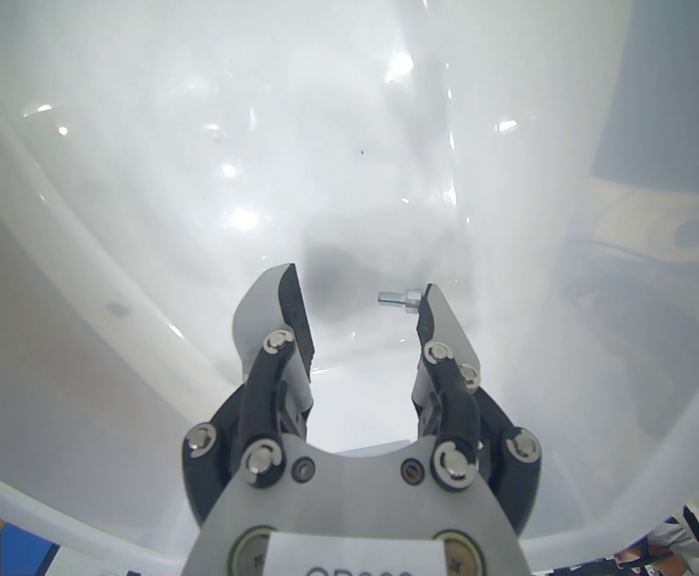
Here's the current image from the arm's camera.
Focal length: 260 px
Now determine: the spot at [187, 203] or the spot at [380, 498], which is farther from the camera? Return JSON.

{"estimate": "spot at [187, 203]"}

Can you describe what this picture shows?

A two-fingered robot gripper is open inside a shiny white container, with a small silver bolt near its right finger.

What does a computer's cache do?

It keeps often-used data close at hand so it can be reached faster.

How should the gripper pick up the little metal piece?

Center it between the fingers, then close gently.

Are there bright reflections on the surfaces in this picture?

Yes, several bright glare spots.

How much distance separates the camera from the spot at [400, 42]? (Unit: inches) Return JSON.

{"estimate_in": 3.0}

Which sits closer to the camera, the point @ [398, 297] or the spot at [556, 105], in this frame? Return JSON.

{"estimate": "spot at [556, 105]"}

